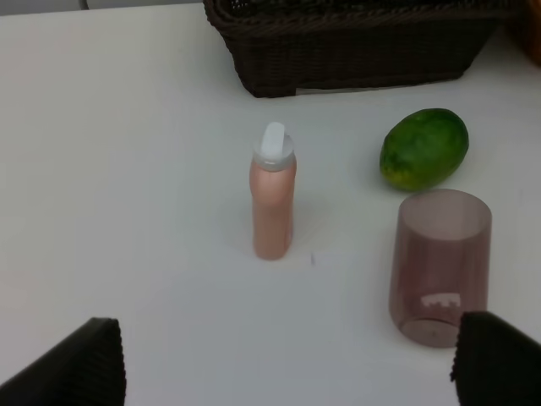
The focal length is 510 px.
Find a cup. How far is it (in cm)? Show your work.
Pixel: (442, 245)
Edges: (435, 347), (444, 190)
Size in the image = sqrt((444 - 435)^2 + (347 - 190)^2) = 157 px
Physical size: about 10.8 cm
Depth = focal length * physical size / size in the image = 510 * 10.8 / 157 = 35.1 cm
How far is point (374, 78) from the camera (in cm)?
51.7
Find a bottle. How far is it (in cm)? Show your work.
Pixel: (273, 171)
Edges: (251, 190), (293, 192)
Size in the image = sqrt((293 - 251)^2 + (192 - 190)^2) = 42 px
Physical size: about 2.9 cm
Depth = focal length * physical size / size in the image = 510 * 2.9 / 42 = 35.2 cm
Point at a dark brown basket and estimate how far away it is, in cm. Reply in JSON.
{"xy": [290, 46], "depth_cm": 47.0}
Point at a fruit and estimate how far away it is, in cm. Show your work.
Pixel: (425, 148)
Edges: (390, 183), (457, 116)
Size in the image = sqrt((457 - 390)^2 + (183 - 116)^2) = 95 px
Physical size: about 7.6 cm
Depth = focal length * physical size / size in the image = 510 * 7.6 / 95 = 40.8 cm
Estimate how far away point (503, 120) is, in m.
0.501
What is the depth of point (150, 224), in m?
0.437
